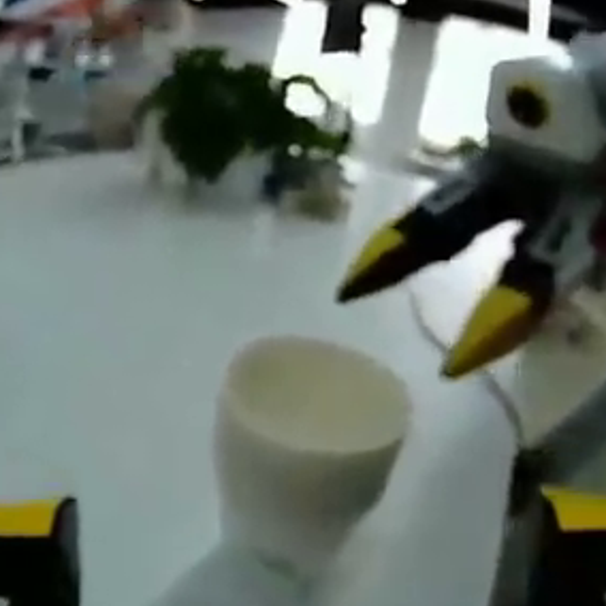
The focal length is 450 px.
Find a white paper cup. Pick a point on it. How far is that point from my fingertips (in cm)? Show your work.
Where the fingertips would meet: at (280, 481), depth ≈ 12.4 cm
White paper cup: at (314, 417), depth ≈ 16.3 cm
Forward = object depth - fingertip depth = 16.3 - 12.4 = 3.9 cm
Right of the fingertips ≈ 1.2 cm
Down from the fingertips ≈ -1.0 cm
Distance = √(forward² + right² + down²) = √(3.9² + 1.2² + (-1.0)²) = 4.2 cm
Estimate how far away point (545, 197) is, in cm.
22.5
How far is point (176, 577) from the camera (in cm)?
19.5
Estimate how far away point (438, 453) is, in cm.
31.7
